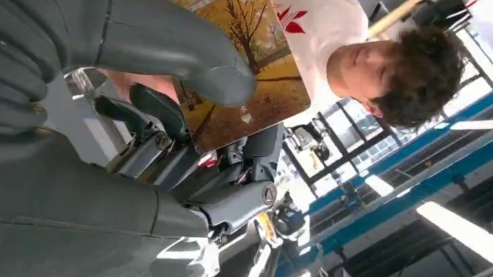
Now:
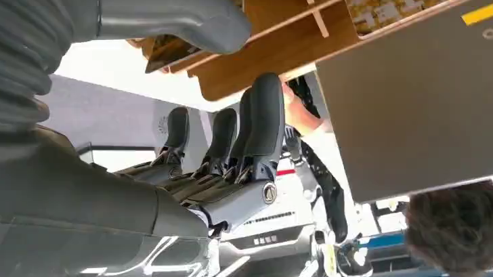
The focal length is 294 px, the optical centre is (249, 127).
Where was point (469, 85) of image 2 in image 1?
out of view
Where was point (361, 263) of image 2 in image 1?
[297, 220]
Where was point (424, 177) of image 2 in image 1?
out of view
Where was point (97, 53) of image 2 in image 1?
out of view
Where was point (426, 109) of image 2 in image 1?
out of view
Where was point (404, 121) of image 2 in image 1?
out of view
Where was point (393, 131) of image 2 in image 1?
out of view
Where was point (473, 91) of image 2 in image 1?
out of view
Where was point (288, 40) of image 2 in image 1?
out of view
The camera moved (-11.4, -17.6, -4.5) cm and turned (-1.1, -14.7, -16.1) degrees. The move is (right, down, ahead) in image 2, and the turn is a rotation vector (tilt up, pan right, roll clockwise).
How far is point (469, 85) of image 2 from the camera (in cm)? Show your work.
Match in image 1: out of view, so can't triangulate
Depth by eye ≈ 24.9 cm
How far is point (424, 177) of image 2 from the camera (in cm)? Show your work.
Match in image 1: out of view, so can't triangulate
Depth by eye ≈ 23.8 cm
